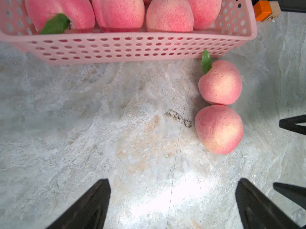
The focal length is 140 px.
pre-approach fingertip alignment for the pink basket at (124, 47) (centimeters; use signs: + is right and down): (-6.4, -6.4)
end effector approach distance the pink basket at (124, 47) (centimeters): 14.4
